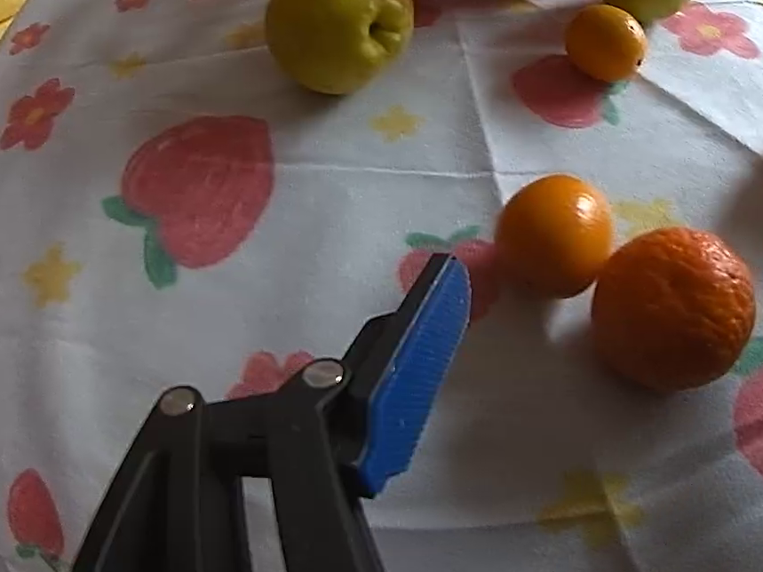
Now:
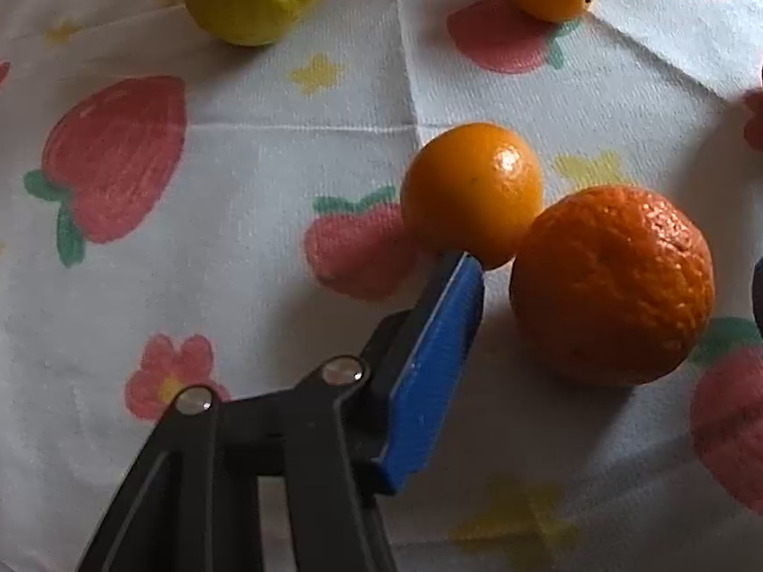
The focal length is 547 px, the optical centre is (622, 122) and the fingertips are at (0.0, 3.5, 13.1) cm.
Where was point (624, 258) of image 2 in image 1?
[690, 284]
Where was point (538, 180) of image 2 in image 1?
[609, 223]
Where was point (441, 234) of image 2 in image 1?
[533, 266]
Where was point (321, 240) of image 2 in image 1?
[414, 271]
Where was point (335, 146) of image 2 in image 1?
[421, 188]
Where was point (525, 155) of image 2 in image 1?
[599, 202]
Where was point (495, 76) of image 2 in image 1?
[560, 130]
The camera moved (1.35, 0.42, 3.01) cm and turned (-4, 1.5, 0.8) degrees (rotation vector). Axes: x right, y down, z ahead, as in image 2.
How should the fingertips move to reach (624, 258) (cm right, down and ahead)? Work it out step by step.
Match in image 1: (690, 284)
Lens distortion: small
Without the rotation = (690, 284) rotated by (4, -1.5, -0.8) degrees = (676, 242)
Disparity in x = 676 - 624 = 52 px
Pixels from centre = 676 - 622 = 54 px
Depth = (focal length × move right - pixels from centre × move ahead) / disparity = (547 × 1.35 - 54 × 3.01) / 52 = (738.45 - 162.54) / 52 = 575.91 / 52 = 11.1 cm
Right of the camera = (x - centre x) × depth / focal length = (624 - 622) × 11.1 / 547 = 0.0 cm
Down from the camera = (y - centre y) × depth / focal length = (258 - 122) × 11.1 / 547 = 2.8 cm
Offset = (right, down, depth) - fingertips = (0.0, 2.8, 11.1) - (0.0, 3.5, 13.1) = (0.0, -0.7, -2.0) cm
Between the fingers? maybe
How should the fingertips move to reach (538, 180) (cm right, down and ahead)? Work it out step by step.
Match in image 1: (609, 223)
Lens distortion: small
Without the rotation = (609, 223) rotated by (4, -1.5, -0.8) degrees = (596, 184)
Disparity in x = 596 - 538 = 58 px
Pixels from centre = 596 - 622 = -26 px
Depth = (focal length × move right - pixels from centre × move ahead) / disparity = (547 × 1.35 - (-26) × 3.01) / 58 = (738.45 - (-78.26)) / 58 = 816.71 / 58 = 14.1 cm
Right of the camera = (x - centre x) × depth / focal length = (538 - 622) × 14.1 / 547 = -2.2 cm
Down from the camera = (y - centre y) × depth / focal length = (180 - 122) × 14.1 / 547 = 1.5 cm
Offset = (right, down, depth) - fingertips = (-2.2, 1.5, 14.1) - (0.0, 3.5, 13.1) = (-2.2, -2.0, 1.0) cm
Between the fingers? no
